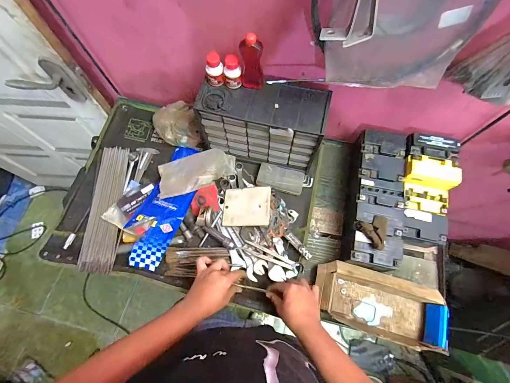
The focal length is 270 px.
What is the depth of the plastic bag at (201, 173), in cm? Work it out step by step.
Opposite edges: (159, 183), (235, 159)
True span ≈ 21.8 cm
Span in the image = √((235 − 159)² + (183 − 159)²) = 80 px
Distance from the camera = focal length × true span ÷ span in the image = 270 × 21.8 ÷ 80 = 73.6 cm
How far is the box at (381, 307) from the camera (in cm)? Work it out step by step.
Opposite edges: (315, 283), (447, 323)
True span ≈ 32.6 cm
Span in the image = √((447 − 315)² + (323 − 283)²) = 138 px
Distance from the camera = focal length × true span ÷ span in the image = 270 × 32.6 ÷ 138 = 63.8 cm
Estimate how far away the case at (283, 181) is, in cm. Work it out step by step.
Opposite edges: (257, 173), (303, 184)
True span ≈ 13.2 cm
Span in the image = √((303 − 257)² + (184 − 173)²) = 47 px
Distance from the camera = focal length × true span ÷ span in the image = 270 × 13.2 ÷ 47 = 75.8 cm
